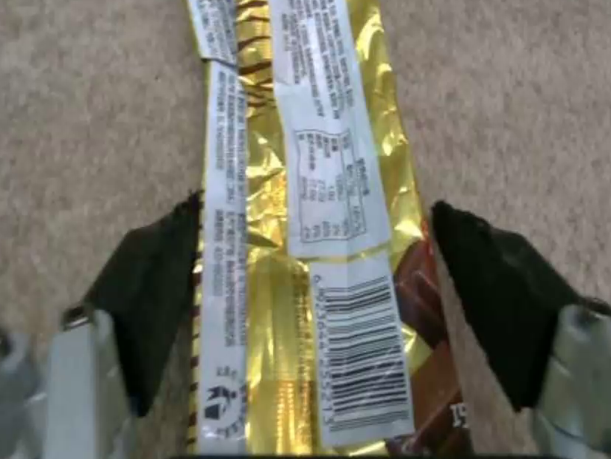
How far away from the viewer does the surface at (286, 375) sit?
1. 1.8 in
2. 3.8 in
2
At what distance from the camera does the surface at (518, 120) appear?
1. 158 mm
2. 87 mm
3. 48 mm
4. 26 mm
1
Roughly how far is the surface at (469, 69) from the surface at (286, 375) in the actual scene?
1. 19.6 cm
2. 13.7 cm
2
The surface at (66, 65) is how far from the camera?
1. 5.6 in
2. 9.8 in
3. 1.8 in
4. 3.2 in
1
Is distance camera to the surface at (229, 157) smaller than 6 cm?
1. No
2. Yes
1
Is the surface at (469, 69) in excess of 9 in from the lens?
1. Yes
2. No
2
